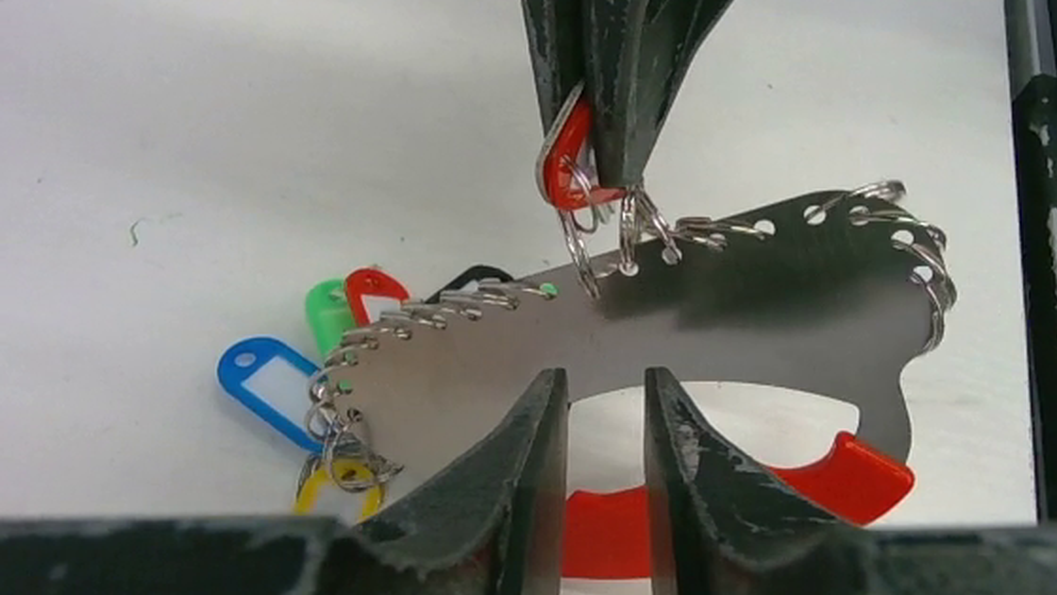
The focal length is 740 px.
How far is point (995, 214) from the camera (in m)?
0.291
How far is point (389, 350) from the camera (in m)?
0.182
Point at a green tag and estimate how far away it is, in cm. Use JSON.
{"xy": [329, 316], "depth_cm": 23.0}
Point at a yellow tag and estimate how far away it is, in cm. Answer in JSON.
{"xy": [350, 469], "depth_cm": 20.8}
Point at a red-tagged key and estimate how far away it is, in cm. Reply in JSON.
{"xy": [374, 293], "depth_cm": 23.5}
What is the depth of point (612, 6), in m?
0.107
